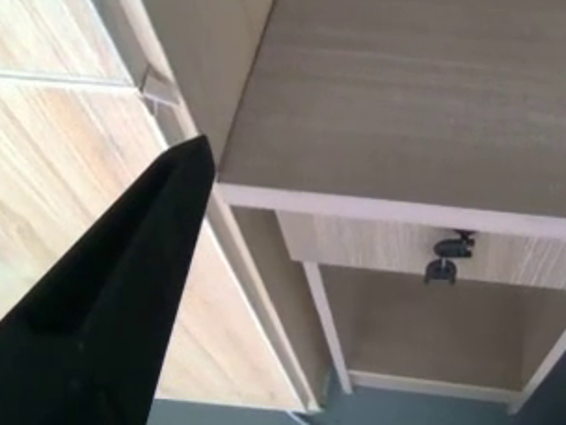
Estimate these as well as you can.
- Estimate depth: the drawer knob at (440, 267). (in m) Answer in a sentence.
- The drawer knob at (440, 267) sits 0.449m from the camera.
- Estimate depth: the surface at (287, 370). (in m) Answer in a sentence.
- The surface at (287, 370) sits 0.765m from the camera.
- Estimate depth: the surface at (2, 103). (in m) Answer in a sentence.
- The surface at (2, 103) sits 0.368m from the camera.
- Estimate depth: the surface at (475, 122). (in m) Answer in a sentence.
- The surface at (475, 122) sits 0.419m from the camera.
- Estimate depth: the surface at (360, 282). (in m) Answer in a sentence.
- The surface at (360, 282) sits 0.982m from the camera.
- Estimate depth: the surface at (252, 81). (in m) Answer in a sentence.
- The surface at (252, 81) sits 0.466m from the camera.
